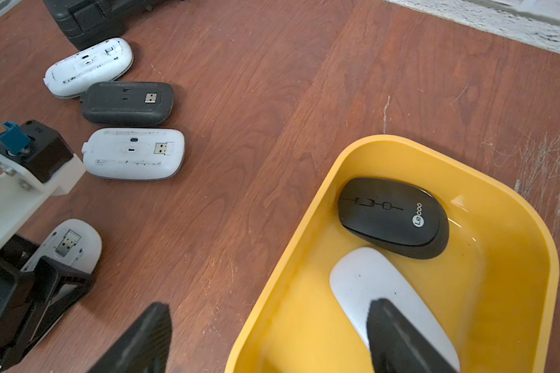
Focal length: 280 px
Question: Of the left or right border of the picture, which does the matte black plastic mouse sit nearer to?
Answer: Right.

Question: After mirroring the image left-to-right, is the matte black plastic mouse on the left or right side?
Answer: Left.

